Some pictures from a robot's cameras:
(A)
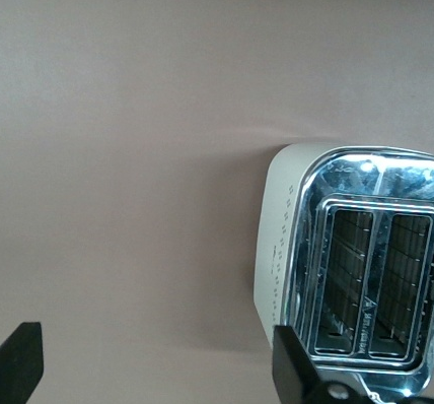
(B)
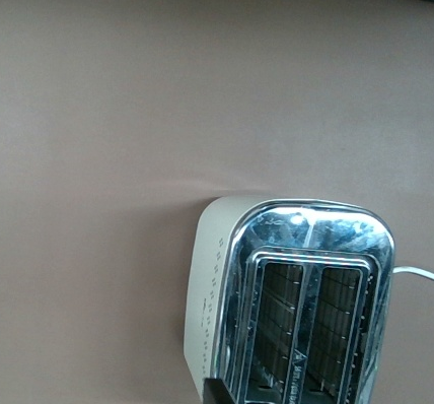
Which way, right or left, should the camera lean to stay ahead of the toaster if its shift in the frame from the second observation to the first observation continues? right
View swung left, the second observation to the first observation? yes
